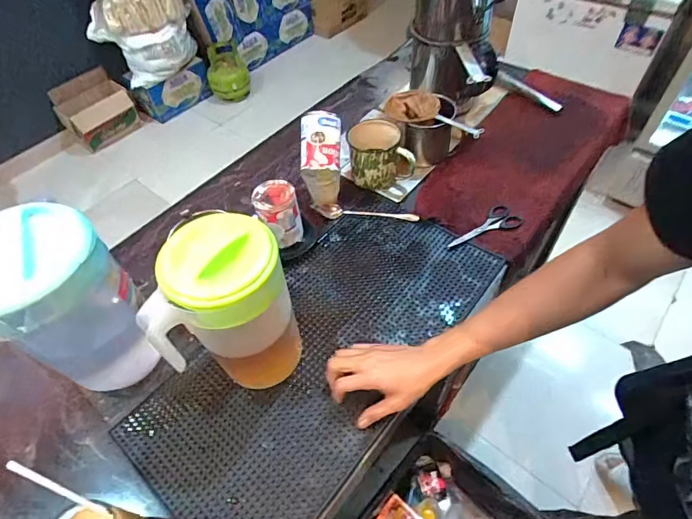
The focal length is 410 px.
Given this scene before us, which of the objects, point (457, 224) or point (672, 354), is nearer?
point (457, 224)

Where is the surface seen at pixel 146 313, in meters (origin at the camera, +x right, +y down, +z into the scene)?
(-0.208, 0.056, 0.430)

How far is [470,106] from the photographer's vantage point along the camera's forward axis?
0.970m

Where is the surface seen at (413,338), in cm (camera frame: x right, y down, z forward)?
(10.5, 12.2, 63.8)

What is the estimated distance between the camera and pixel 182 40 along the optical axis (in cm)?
225.5

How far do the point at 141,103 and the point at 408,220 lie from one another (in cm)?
226.2

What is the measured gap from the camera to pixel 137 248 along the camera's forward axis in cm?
77.9

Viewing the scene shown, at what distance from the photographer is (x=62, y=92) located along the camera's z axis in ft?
7.035

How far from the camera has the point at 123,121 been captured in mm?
2421

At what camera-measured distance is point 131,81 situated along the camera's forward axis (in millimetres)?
2312

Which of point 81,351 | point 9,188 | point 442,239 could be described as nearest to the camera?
point 81,351

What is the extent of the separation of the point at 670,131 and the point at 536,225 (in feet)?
4.478

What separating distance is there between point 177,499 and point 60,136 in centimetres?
242.6

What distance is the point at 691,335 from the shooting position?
148.1cm

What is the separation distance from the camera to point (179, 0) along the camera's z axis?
6.910 ft

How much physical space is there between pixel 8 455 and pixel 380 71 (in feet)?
3.572

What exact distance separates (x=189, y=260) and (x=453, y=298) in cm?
42.2

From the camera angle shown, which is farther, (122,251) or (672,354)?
(672,354)

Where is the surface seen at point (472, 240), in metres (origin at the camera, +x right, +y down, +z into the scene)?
(0.229, -0.034, 0.742)

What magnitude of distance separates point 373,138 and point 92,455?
27.98 inches

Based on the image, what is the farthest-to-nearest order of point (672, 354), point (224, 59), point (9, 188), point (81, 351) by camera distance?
1. point (224, 59)
2. point (9, 188)
3. point (672, 354)
4. point (81, 351)

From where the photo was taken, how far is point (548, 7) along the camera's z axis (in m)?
1.565

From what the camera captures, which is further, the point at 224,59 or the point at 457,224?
the point at 224,59
